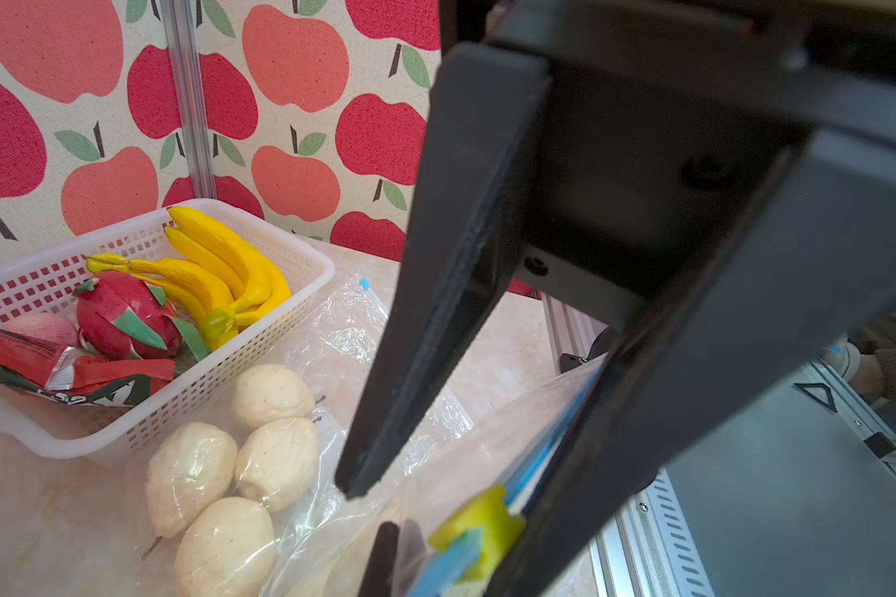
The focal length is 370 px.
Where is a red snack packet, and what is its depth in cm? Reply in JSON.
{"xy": [58, 371], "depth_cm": 29.5}
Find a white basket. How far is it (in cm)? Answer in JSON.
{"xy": [29, 286], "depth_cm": 41.4}
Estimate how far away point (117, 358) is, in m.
0.410
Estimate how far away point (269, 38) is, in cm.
62.9
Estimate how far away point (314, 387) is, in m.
0.488
